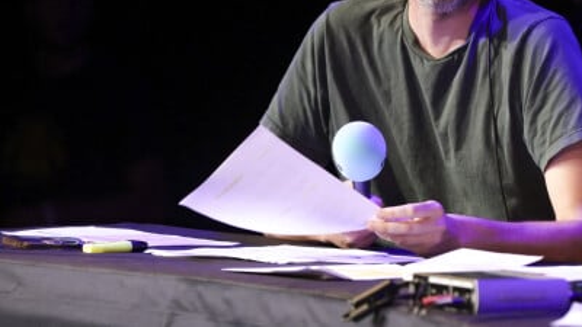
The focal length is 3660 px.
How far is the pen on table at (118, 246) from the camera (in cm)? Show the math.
Endpoints: (81, 248), (147, 245)
True span ≈ 11.3 cm
Apparent span = √((147 − 81)² + (248 − 245)²) = 66 px
Distance = focal length × true span / apparent span = 3660 × 11.3 / 66 = 626.6 cm
